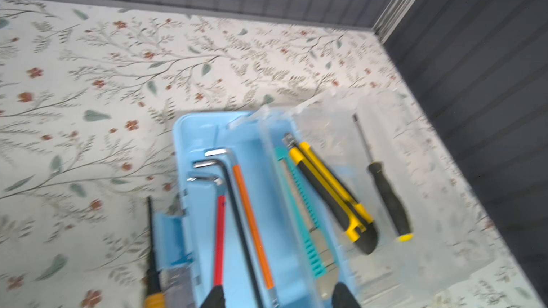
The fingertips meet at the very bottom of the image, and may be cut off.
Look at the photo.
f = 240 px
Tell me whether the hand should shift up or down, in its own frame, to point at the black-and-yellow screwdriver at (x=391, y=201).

down

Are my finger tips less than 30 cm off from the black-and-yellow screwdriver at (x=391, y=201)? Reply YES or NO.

YES

